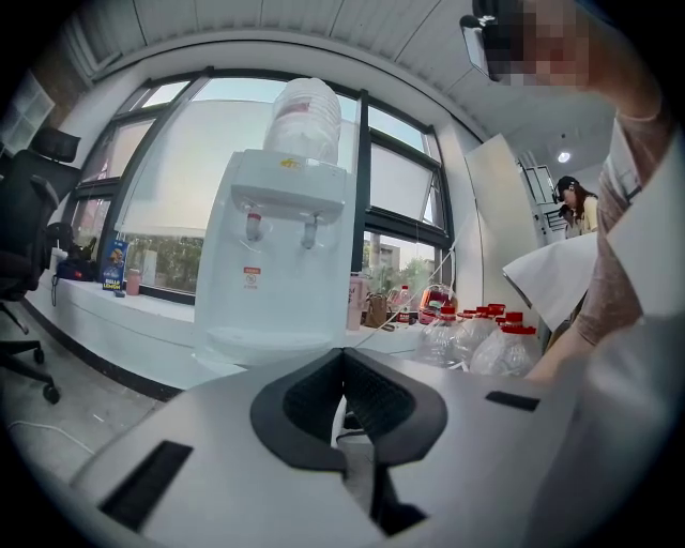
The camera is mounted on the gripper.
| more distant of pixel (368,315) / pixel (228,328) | pixel (368,315) |
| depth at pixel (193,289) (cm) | 72.2 |
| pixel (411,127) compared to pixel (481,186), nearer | pixel (481,186) |
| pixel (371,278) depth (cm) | 118.1 |
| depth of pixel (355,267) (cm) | 92.1 |
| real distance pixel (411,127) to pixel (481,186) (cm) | 116.5 |
